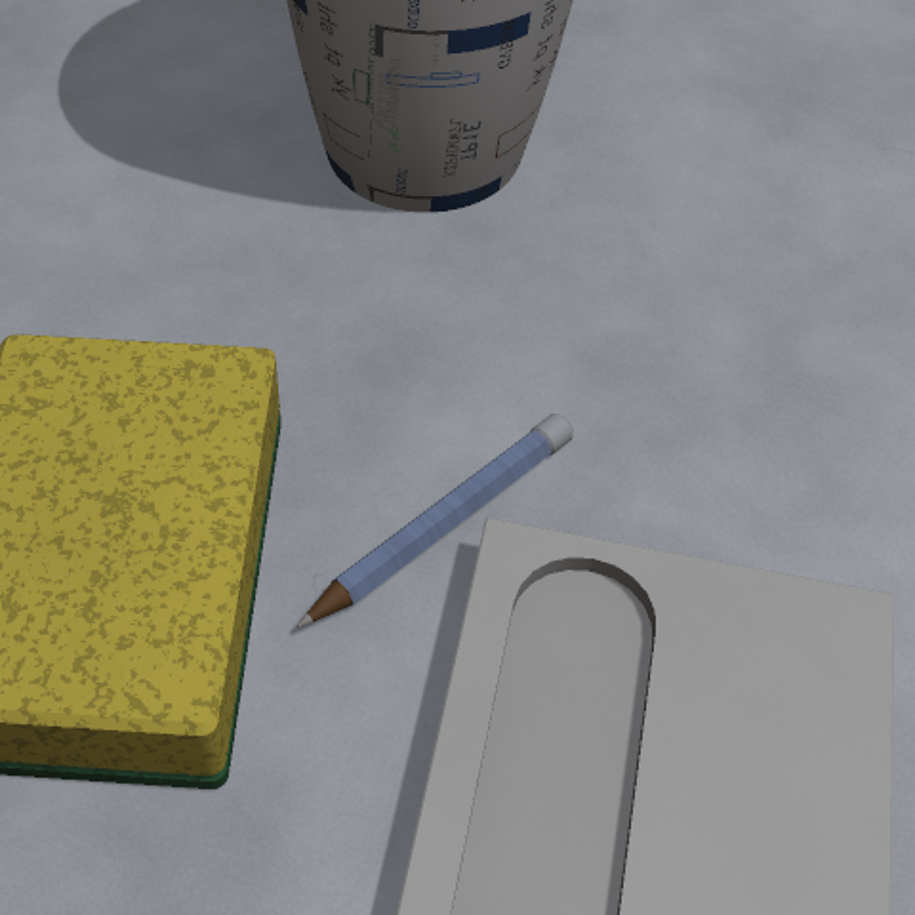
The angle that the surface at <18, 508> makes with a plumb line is 90 degrees.
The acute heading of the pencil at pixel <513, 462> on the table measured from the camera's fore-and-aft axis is 43 degrees.
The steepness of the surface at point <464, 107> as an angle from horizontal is 82 degrees.
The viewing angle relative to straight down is 38 degrees.
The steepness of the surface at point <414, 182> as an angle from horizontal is 78 degrees.
